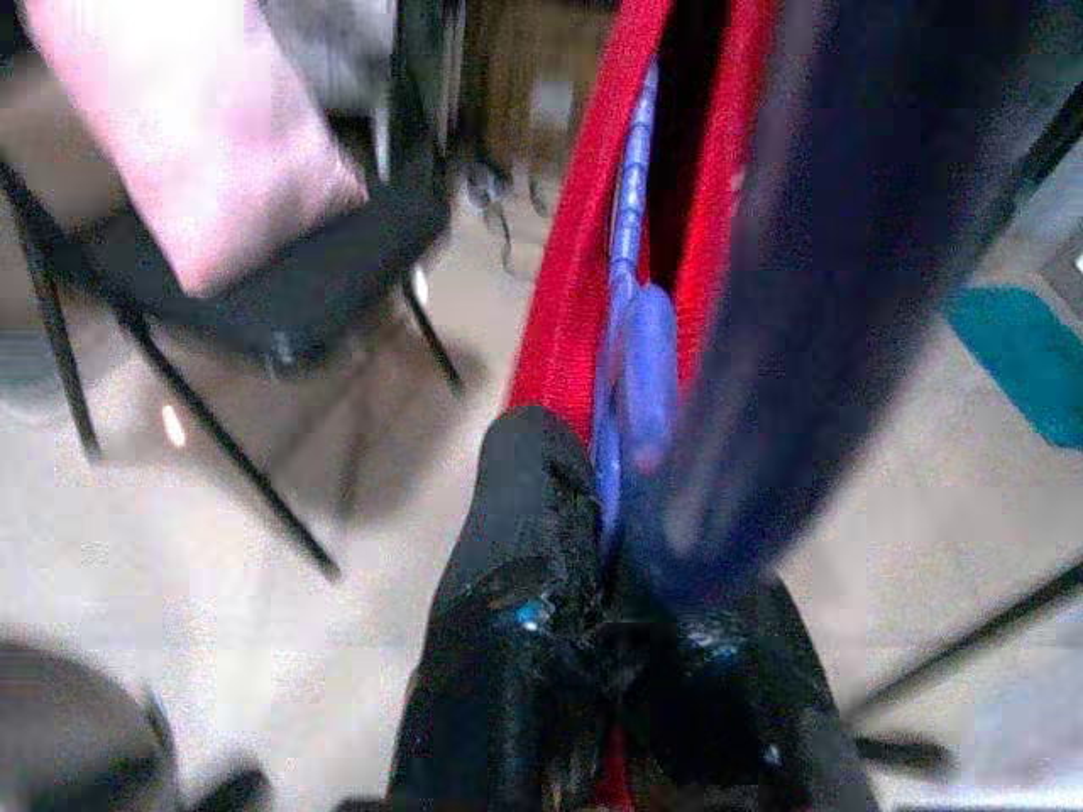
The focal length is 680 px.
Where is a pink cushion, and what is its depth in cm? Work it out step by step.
Location: (186, 92)
Endpoints: (107, 153), (279, 50)
Size in the image = sqrt((279 - 107)^2 + (153 - 50)^2) = 200 px
Physical size: about 21.5 cm
Distance = focal length * physical size / size in the image = 680 * 21.5 / 200 = 73.1 cm
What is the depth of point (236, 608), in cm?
88.0
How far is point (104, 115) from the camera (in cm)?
65.8
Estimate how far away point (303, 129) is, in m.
0.792
